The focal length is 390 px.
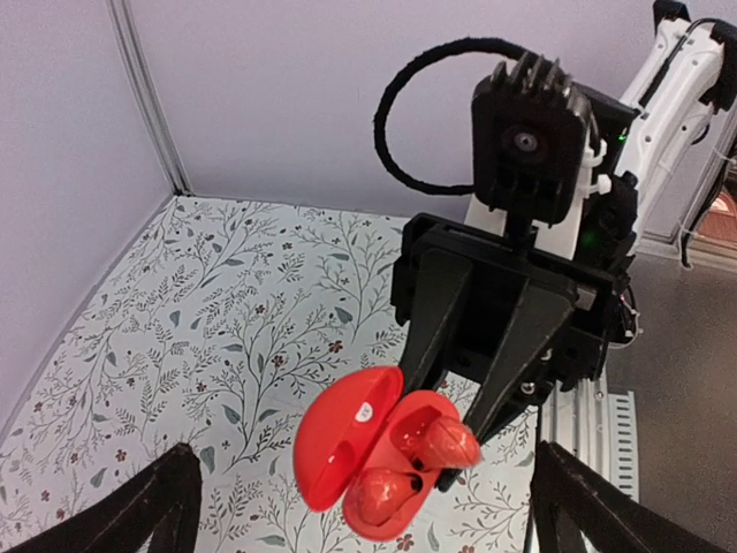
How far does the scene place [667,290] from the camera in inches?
19.85

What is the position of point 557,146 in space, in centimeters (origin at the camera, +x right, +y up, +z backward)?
(5.6, 3.6, -10.2)

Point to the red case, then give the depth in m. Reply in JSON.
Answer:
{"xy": [357, 449], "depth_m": 0.101}

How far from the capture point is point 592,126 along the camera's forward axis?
0.354ft

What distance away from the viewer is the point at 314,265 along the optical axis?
58.7cm

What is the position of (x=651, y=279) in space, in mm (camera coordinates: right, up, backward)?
(465, -13, -523)

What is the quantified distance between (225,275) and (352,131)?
31.1 cm

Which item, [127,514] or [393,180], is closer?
[127,514]

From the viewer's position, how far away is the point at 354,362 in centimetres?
47.1

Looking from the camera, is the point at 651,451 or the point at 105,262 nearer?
the point at 651,451

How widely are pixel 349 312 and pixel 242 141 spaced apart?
1.315ft

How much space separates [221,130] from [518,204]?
688 mm

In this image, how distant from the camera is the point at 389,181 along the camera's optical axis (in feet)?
2.200

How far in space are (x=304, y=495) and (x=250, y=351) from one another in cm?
42.1

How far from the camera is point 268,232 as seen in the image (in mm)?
646

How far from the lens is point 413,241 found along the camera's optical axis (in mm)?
178

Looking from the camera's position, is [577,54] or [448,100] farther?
[448,100]

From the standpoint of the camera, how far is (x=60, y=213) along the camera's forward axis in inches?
20.03
